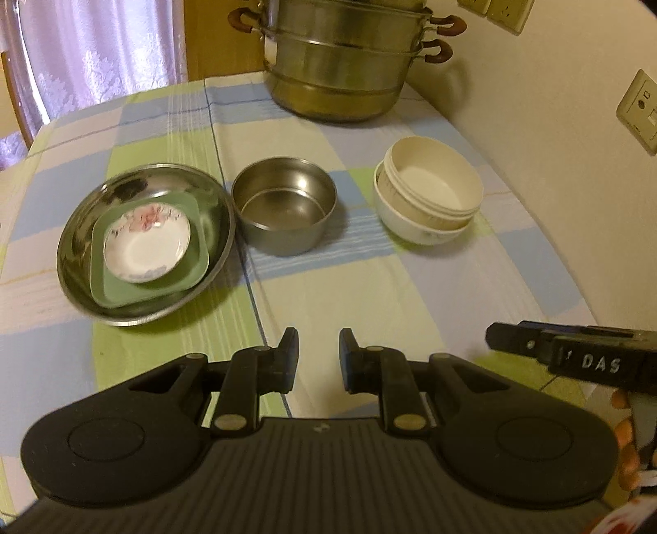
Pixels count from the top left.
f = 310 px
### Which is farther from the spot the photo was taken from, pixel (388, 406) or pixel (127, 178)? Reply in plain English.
Of the pair pixel (388, 406) and pixel (127, 178), the one farther out is pixel (127, 178).

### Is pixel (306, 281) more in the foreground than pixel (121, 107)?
Yes.

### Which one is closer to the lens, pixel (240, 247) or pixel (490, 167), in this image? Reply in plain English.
Comparing how far pixel (240, 247) and pixel (490, 167) are from the camera, the nearer is pixel (240, 247).

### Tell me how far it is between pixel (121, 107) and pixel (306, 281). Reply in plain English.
In the real scene, pixel (121, 107) and pixel (306, 281) are separated by 529 millimetres, point to point.

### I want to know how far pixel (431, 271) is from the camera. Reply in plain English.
Pixel (431, 271) appears at a camera distance of 349 millimetres.

